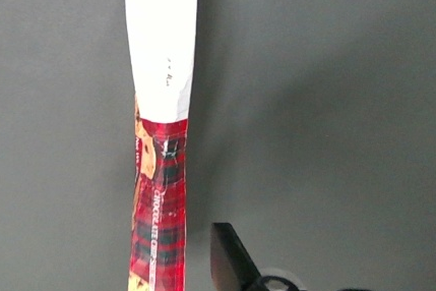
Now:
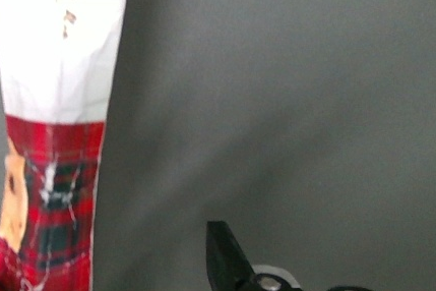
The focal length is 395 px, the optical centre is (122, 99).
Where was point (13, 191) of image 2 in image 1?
[147, 152]
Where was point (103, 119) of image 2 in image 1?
[186, 117]
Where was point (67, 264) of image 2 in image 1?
[174, 183]
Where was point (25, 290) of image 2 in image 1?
[157, 195]
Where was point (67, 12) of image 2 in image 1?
[168, 75]
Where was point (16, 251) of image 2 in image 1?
[151, 178]
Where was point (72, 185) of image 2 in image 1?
[175, 148]
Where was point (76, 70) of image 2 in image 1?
[173, 99]
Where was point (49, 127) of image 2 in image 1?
[163, 125]
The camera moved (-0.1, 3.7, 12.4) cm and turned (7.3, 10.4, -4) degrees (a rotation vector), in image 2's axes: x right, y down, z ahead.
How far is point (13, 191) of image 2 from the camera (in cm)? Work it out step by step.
In image 1: (147, 152)
Lens distortion: small
Corrected for the turn = (147, 152) rotated by (-7.3, -10.4, 4) degrees = (69, 204)
Parallax in x = 69 - 13 = 56 px
Pixels from centre = 69 - 122 = -53 px
Depth = (focal length * move right - pixels from centre * move ahead) / parallax = (395 * (-0.1) - (-53) * 12.4) / 56 = (-39.5 - (-657.2)) / 56 = 617.7 / 56 = 11.0 cm
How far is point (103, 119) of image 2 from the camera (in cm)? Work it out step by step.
In image 1: (186, 117)
Lens distortion: small
Corrected for the turn = (186, 117) rotated by (-7.3, -10.4, 4) degrees = (111, 170)
Parallax in y = 170 - 119 = 51 px
Pixels from centre = 170 - 99 = 71 px
Depth = (focal length * move down - pixels from centre * move ahead) / parallax = (395 * 3.7 - 71 * 12.4) / 51 = (1461.5 - 880.4) / 51 = 581.1 / 51 = 11.4 cm
